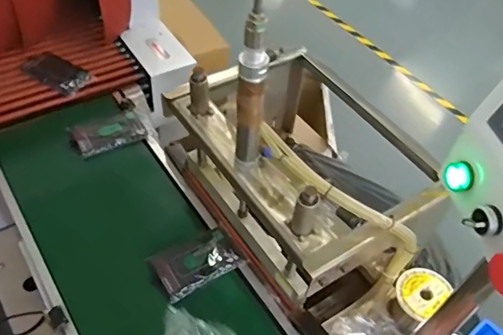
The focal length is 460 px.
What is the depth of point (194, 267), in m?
0.78
